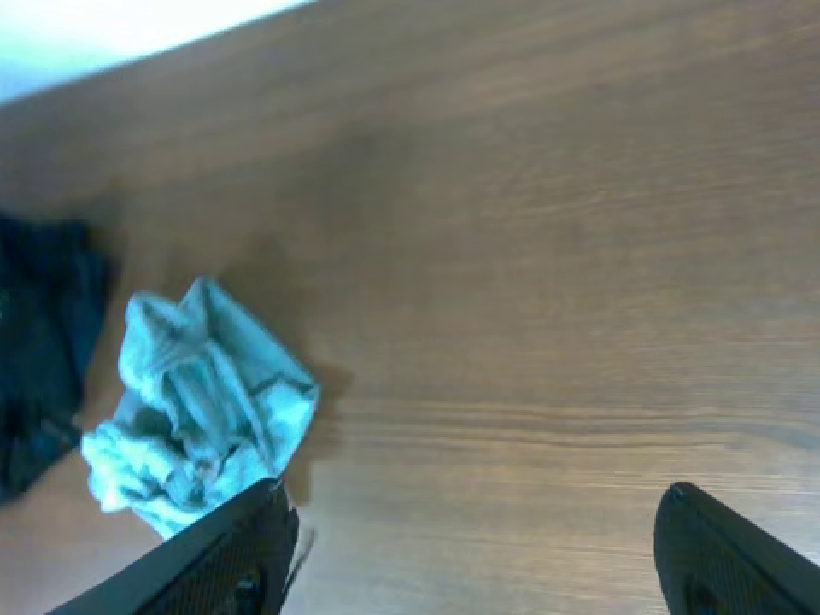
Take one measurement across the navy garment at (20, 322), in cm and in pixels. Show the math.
Physical span ≈ 30.1 cm
Endpoints: (20, 221), (20, 492)
Apparent span = 492 − 221 = 271 px
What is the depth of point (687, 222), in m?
0.391
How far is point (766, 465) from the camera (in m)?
0.356
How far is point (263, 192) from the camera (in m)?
0.528
